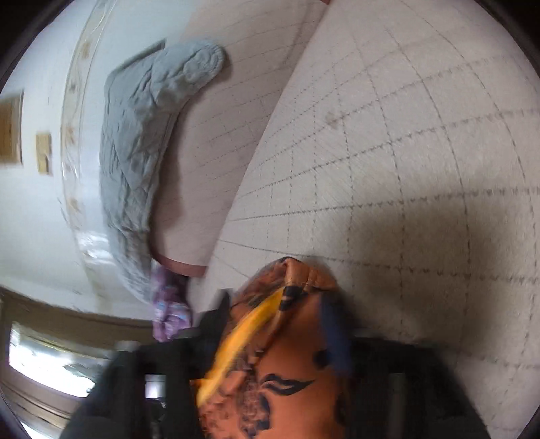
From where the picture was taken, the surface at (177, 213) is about 14.5 inches away.
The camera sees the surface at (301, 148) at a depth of 6.8 inches.
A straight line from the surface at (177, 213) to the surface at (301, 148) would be 11.5 inches long.
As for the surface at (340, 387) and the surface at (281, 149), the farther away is the surface at (281, 149).
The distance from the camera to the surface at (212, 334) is 3.0 inches.
